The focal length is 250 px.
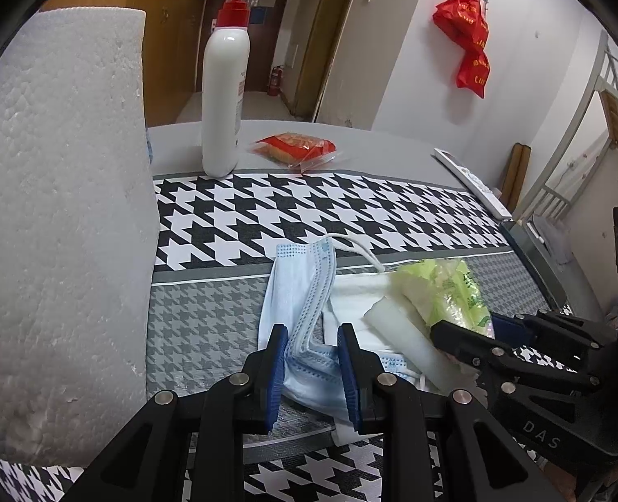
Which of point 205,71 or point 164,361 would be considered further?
point 205,71

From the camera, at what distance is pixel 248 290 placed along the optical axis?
0.514 feet

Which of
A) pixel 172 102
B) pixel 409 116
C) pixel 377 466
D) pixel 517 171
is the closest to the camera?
pixel 377 466

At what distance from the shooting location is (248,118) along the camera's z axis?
2.249m

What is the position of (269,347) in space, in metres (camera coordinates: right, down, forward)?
(-0.016, 0.039, 0.095)

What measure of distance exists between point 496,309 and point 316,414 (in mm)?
200

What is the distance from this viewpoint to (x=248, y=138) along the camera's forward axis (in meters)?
0.298

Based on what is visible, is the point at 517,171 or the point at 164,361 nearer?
the point at 164,361

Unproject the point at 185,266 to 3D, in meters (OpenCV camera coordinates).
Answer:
(-0.085, 0.010, 0.158)

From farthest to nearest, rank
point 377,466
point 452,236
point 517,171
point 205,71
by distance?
1. point 517,171
2. point 452,236
3. point 205,71
4. point 377,466

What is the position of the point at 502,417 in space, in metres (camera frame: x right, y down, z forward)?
(0.074, 0.062, 0.058)

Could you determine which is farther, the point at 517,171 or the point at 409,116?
the point at 517,171

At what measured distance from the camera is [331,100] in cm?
158.8

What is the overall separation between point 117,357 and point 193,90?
375.8 cm

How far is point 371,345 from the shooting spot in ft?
0.468

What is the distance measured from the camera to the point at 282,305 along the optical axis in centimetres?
13.2

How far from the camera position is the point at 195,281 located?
6.00 inches

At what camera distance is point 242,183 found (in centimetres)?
23.0

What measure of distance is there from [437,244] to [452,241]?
0.030 metres

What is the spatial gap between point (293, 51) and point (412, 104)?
217.9 cm

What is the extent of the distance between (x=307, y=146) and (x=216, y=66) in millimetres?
133

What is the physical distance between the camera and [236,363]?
124mm

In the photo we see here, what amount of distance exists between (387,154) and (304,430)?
0.369 m
